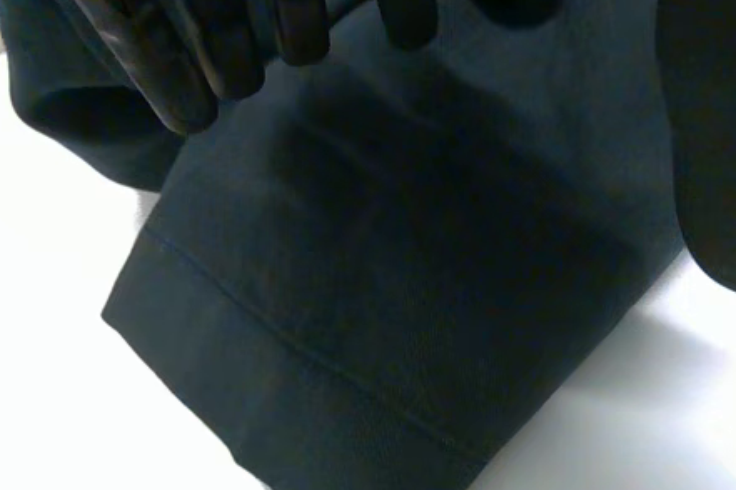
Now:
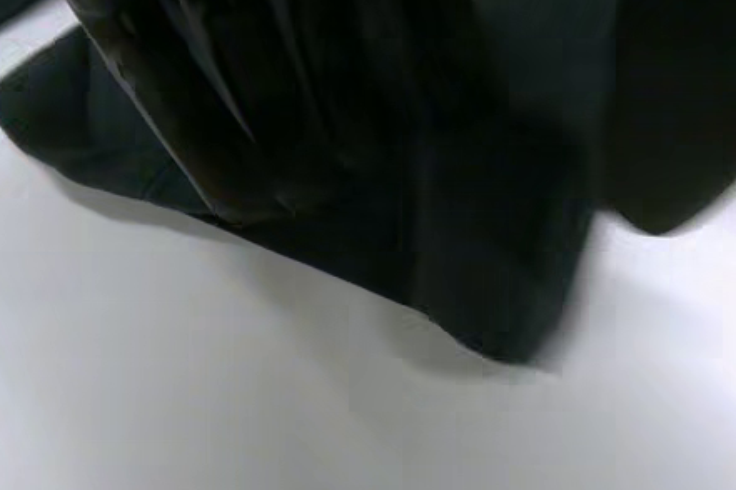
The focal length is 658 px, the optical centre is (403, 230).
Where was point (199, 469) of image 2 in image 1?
out of view
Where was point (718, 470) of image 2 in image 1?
out of view
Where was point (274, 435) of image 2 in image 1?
out of view
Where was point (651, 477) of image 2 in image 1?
out of view
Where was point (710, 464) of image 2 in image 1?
out of view
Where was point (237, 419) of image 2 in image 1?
out of view
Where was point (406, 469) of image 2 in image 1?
out of view
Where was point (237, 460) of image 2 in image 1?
out of view
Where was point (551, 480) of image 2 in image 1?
out of view
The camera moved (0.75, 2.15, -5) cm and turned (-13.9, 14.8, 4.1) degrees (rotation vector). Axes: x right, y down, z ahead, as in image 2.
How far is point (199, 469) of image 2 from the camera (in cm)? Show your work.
In image 1: out of view, so can't triangulate
Estimated depth ≈ 19.7 cm
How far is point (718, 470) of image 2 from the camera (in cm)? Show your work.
In image 1: out of view, so can't triangulate
Estimated depth ≈ 18.5 cm
